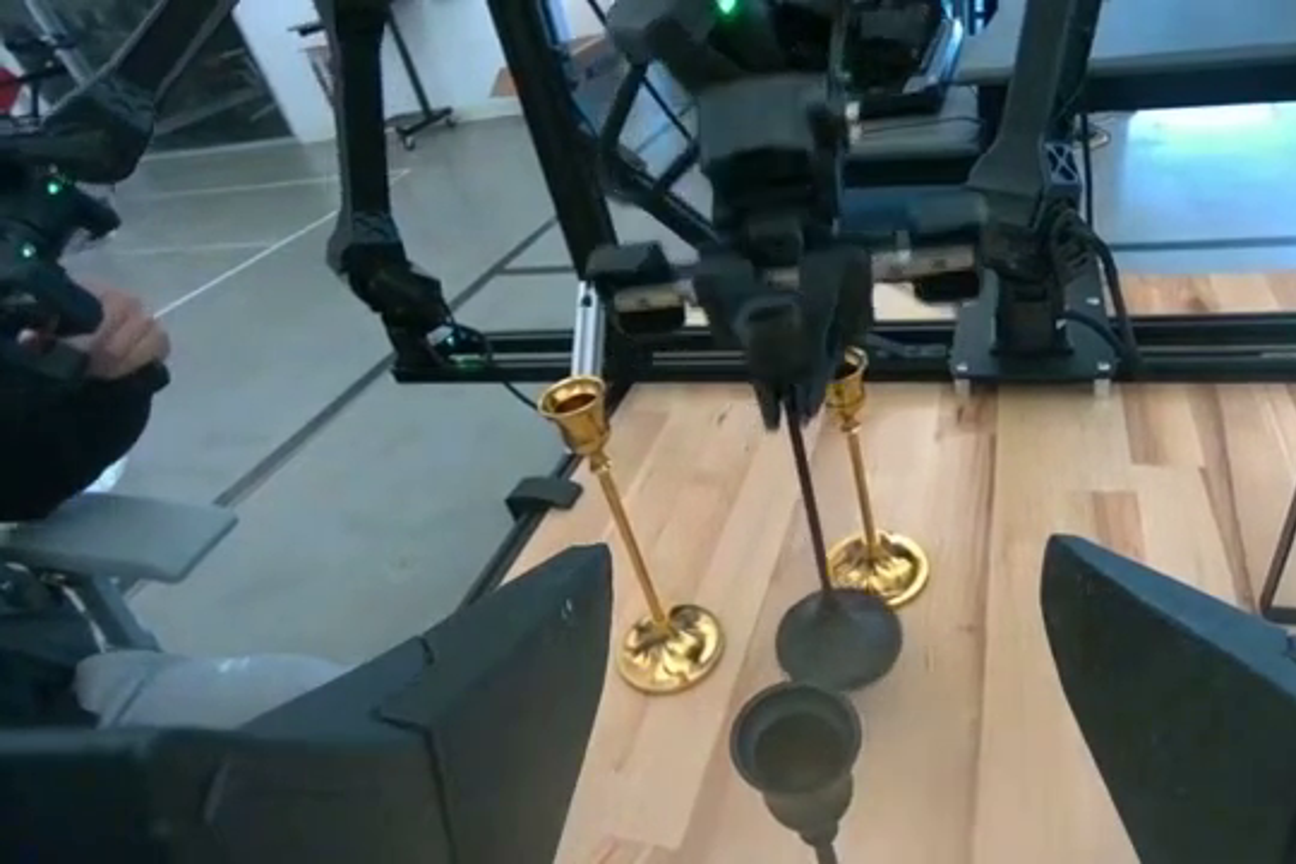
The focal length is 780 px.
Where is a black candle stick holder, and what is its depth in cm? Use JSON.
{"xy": [798, 735], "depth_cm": 19.9}
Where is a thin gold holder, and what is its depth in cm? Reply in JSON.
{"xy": [675, 639], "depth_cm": 47.5}
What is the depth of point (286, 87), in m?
5.430
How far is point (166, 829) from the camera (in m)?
0.035
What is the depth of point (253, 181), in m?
5.302
